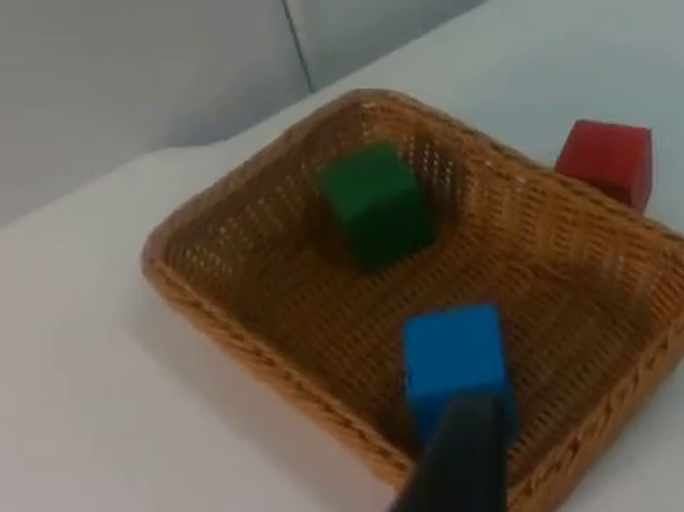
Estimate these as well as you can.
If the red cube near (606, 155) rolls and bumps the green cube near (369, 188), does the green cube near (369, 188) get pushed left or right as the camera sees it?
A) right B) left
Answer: B)
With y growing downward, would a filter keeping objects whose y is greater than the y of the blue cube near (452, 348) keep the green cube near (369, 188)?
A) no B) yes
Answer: A)
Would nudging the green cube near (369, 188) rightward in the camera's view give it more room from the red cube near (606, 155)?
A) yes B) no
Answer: B)
